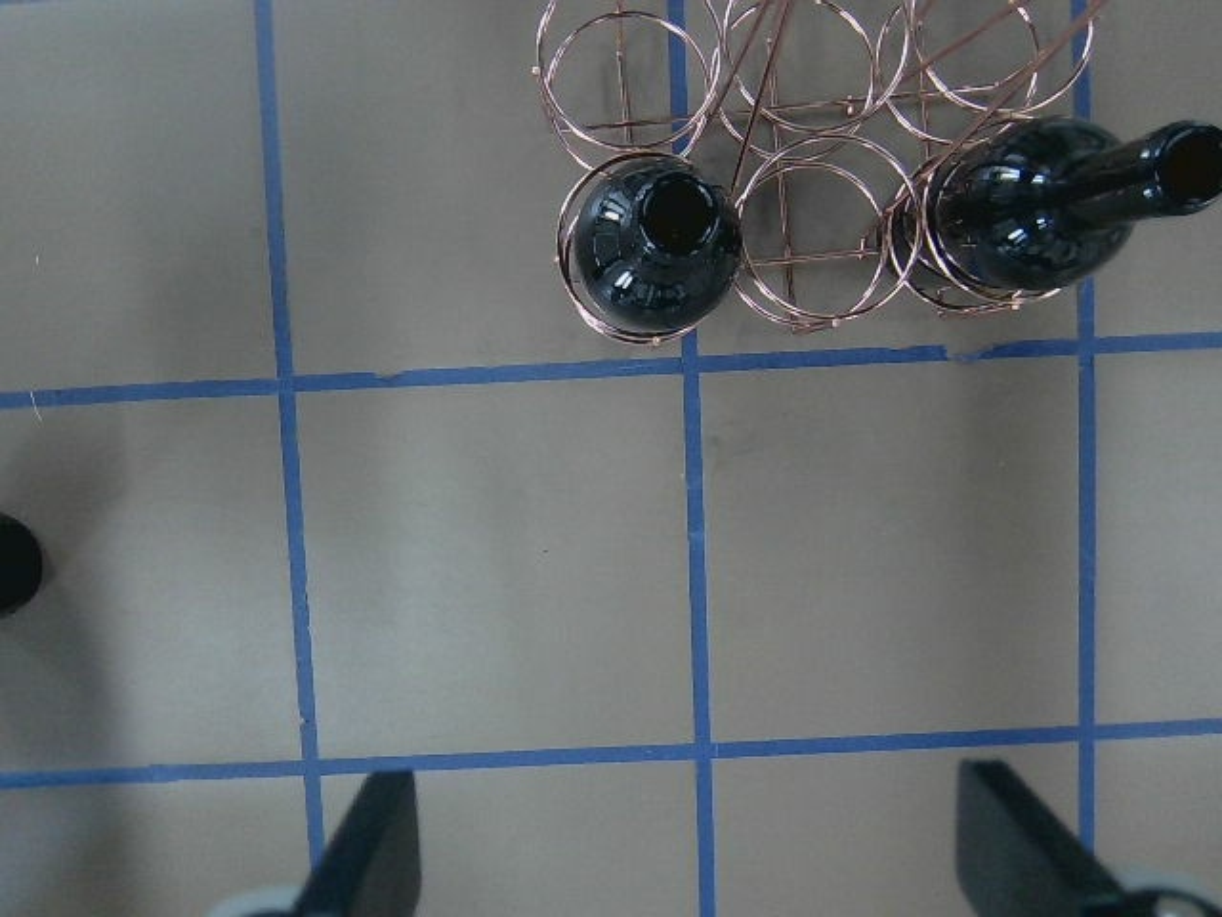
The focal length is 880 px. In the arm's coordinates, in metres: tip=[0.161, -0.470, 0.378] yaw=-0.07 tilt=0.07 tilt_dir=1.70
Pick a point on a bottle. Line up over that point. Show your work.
Bottle: pixel (655, 234)
Going straight down, the gripper lands at: (646, 541)
Offset right in the picture ≈ 0.001 m
Offset up in the picture ≈ 0.126 m
Picture right, in the arm's axes = (cos(yaw), sin(yaw)) = (cos(-0.07), sin(-0.07)) = (0.998, -0.070)
Picture up, in the arm's axes = (-sin(yaw), cos(yaw)) = (0.070, 0.998)
Move = offset right × picture right + offset up × picture up = 0.001 × (0.998, -0.070) + 0.126 × (0.070, 0.998) = (0.010, 0.126) m
Goal = tip + move = (0.161, -0.470) + (0.010, 0.126) = (0.171, -0.344) m
Distance to move = √(0.010² + 0.126²) = 0.126 m
Lined up to begin with (within 0.02 m)? 0.126 ≥ 0.02, so no
